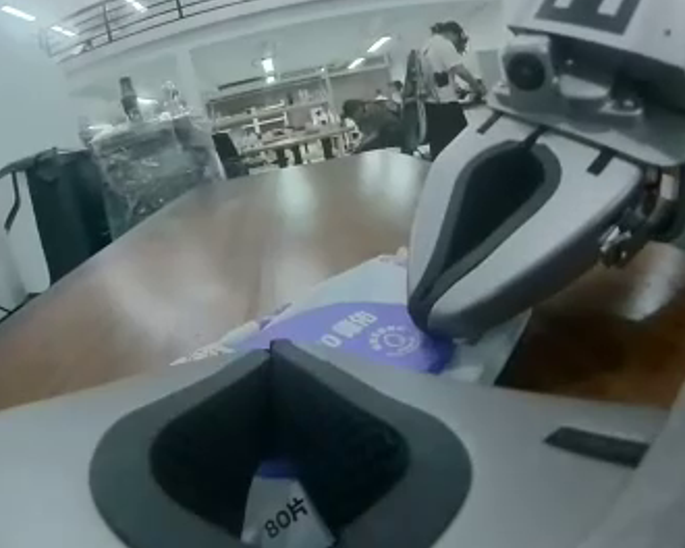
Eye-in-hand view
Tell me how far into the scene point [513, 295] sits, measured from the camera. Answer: roughly 11.8 centimeters
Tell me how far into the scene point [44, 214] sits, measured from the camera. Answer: roughly 124.6 centimeters
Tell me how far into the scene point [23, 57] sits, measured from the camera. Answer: roughly 137.4 centimeters
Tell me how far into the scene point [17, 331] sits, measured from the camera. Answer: roughly 20.7 centimeters
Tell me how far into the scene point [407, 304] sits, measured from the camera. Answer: roughly 14.3 centimeters
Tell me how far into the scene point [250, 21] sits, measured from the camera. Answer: roughly 343.9 centimeters
